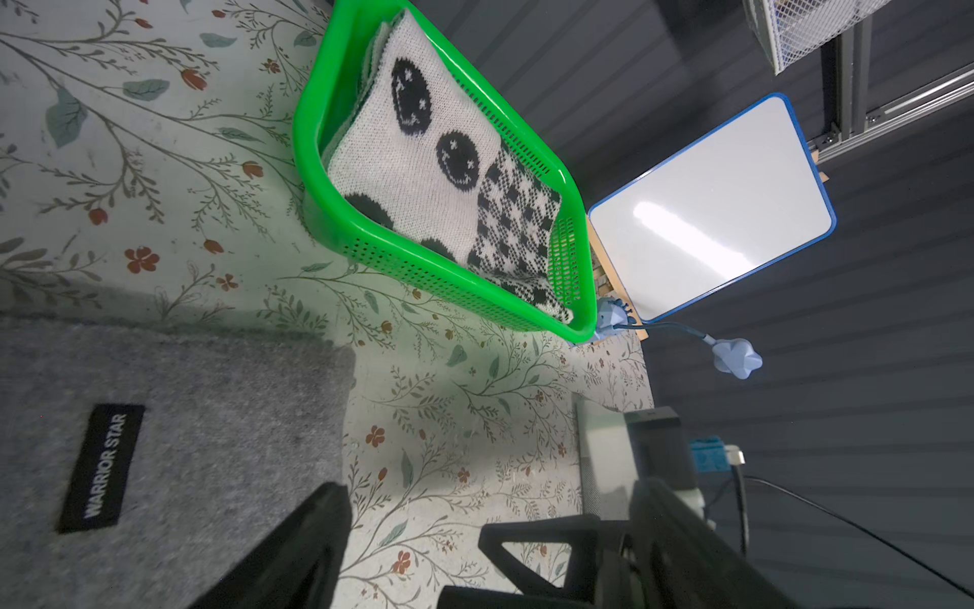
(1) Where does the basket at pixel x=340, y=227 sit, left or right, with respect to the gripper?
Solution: Left
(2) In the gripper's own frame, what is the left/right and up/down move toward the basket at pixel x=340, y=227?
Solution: 9.6 centimeters to the left and 2.9 centimeters up
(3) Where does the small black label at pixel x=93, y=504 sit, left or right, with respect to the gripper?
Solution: Left
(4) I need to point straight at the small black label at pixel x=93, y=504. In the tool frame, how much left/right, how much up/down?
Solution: 17.0 centimeters to the left and 5.0 centimeters down
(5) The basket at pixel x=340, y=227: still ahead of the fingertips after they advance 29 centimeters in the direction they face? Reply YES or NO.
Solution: NO
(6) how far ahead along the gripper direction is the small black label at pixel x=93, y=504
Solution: 3.3 centimeters
